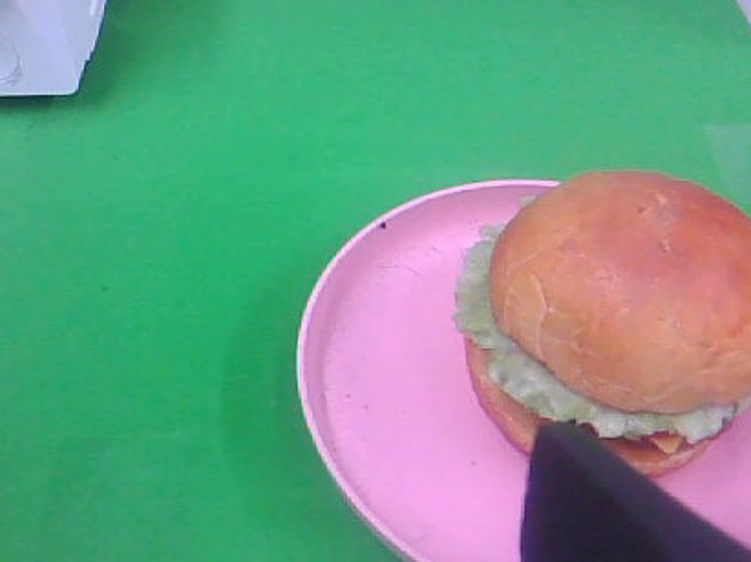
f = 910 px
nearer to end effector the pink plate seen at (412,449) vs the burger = the burger
